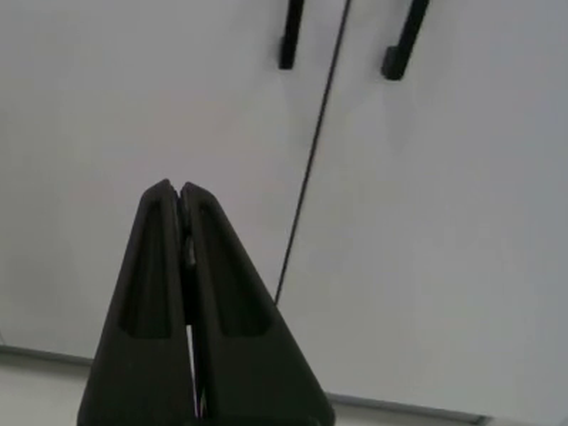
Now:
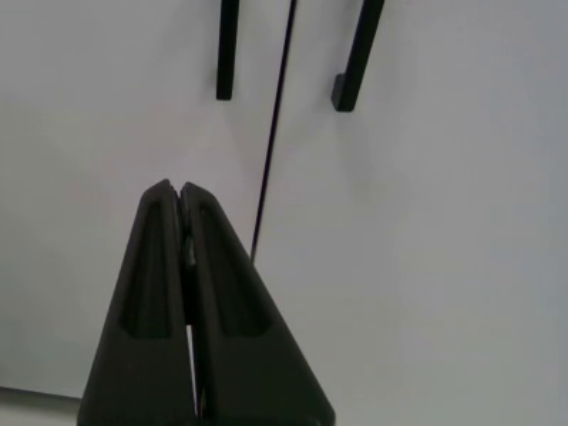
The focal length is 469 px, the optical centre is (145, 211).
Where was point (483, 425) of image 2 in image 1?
[501, 390]
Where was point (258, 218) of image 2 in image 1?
[304, 184]
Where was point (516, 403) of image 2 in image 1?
[534, 368]
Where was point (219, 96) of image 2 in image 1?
[281, 65]
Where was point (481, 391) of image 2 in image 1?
[502, 355]
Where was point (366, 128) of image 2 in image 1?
[413, 95]
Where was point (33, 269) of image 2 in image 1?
[89, 233]
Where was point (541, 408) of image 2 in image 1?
[558, 372]
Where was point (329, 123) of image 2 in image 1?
[378, 91]
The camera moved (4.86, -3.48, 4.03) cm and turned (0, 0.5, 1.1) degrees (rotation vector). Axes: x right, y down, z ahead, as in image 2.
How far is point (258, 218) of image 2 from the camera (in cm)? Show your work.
In image 1: (304, 184)
Lens distortion: small
With the camera's turn undone = (304, 184) rotated by (0, -0.5, -1.1) degrees = (299, 181)
Shift in x = 299 - 258 = 41 px
Pixels from centre = 299 - 145 = 154 px
Depth = (focal length × move right - pixels from centre × move ahead) / shift = (469 × 4.86 - 154 × 4.03) / 41 = (2279.34 - 620.62) / 41 = 1658.72 / 41 = 40.5 cm
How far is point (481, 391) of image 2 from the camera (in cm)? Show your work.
In image 1: (502, 355)
Lens distortion: small
With the camera's turn undone = (502, 355) rotated by (0, -0.5, -1.1) degrees = (498, 347)
Shift in y = 347 - 391 = -44 px
Pixels from centre = 347 - 211 = 136 px
Depth = (focal length × move down - pixels from centre × move ahead) / shift = (469 × (-3.48) - 136 × 4.03) / (-44) = (-1632.12 - 548.08) / (-44) = -2180.2 / (-44) = 49.5 cm
